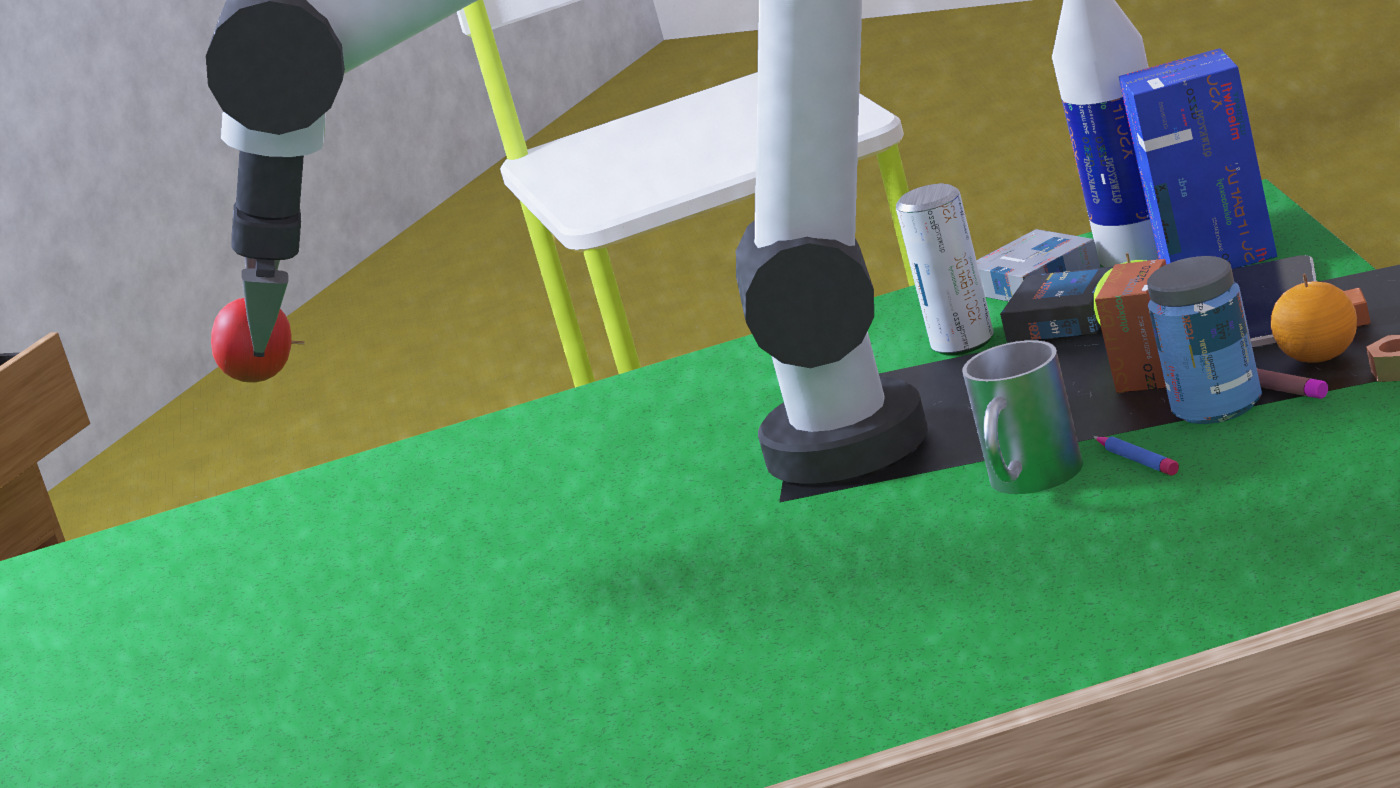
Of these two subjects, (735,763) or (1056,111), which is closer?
(735,763)

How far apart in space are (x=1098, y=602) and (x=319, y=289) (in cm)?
340.8

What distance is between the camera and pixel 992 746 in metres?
1.761

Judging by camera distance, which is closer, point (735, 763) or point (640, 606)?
point (735, 763)

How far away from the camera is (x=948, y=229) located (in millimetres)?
2591

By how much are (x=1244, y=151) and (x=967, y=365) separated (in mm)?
400

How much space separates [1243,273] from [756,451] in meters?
0.427

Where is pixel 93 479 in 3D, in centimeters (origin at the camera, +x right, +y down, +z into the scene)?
(-91.7, 12.9, 484.8)

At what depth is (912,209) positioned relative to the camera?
2589 millimetres

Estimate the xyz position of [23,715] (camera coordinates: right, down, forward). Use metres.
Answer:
(-0.516, 0.245, 2.448)

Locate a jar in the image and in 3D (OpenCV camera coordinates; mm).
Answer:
(1203,340), at (368, -39, 2343)

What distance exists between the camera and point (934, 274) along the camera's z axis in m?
2.605

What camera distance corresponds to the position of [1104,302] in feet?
8.017

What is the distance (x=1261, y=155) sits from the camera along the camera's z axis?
4.829 meters

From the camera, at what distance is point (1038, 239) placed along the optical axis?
2.757 m

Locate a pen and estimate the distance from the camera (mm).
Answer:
(1139, 455), 2334 mm

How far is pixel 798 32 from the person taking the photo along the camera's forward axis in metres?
2.351

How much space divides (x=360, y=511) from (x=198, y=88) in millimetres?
2639

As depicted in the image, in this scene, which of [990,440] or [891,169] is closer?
[990,440]
